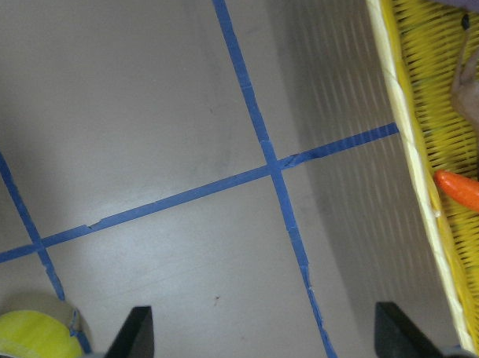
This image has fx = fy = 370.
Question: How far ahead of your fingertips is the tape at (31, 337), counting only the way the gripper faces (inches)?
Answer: 6.7 inches

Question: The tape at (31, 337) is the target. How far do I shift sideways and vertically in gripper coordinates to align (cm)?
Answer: left: 20.6 centimetres, then down: 10.8 centimetres

